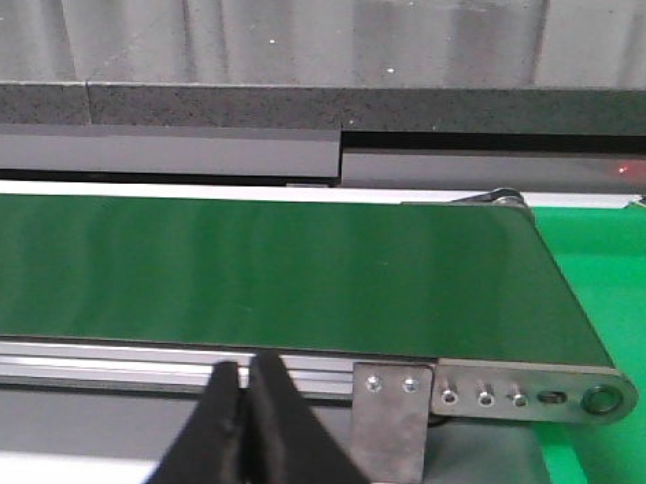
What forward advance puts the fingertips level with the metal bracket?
Around 14.5 centimeters to go.
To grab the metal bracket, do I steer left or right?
Pretty sure it's right.
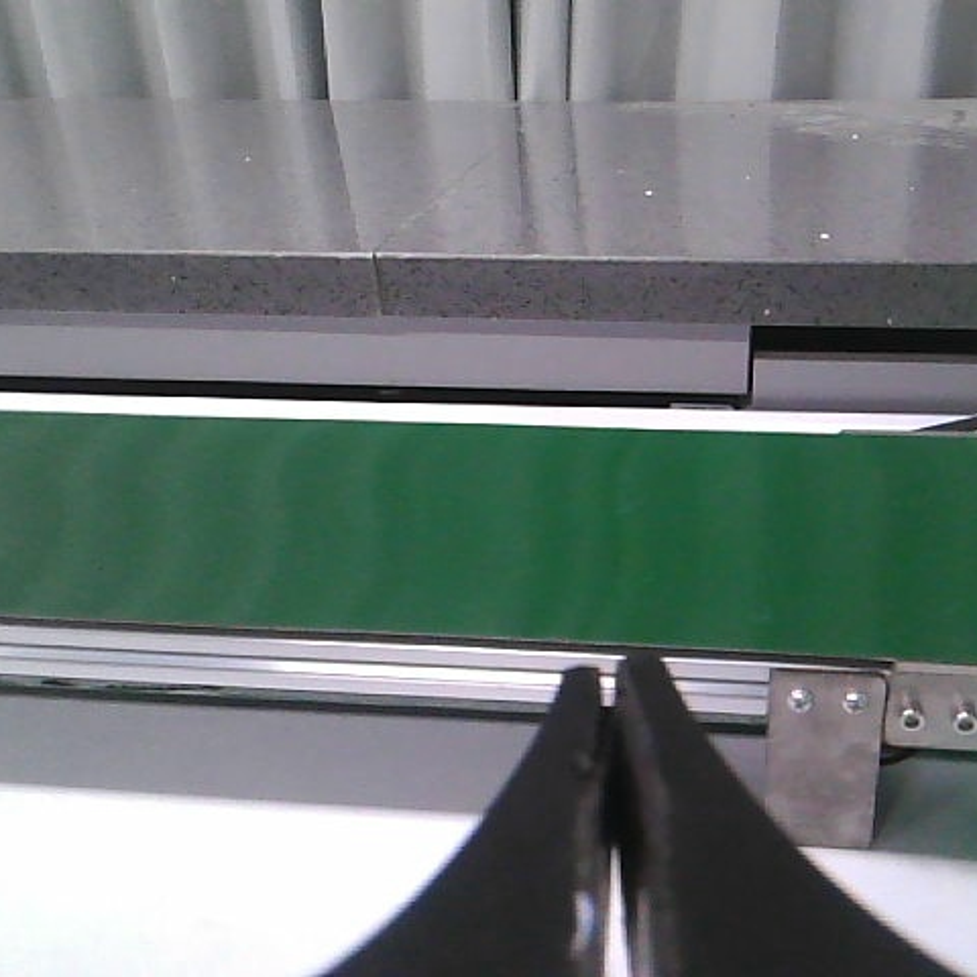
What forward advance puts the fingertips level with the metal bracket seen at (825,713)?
Around 14.5 centimeters to go.
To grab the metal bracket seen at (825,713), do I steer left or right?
Pretty sure it's right.
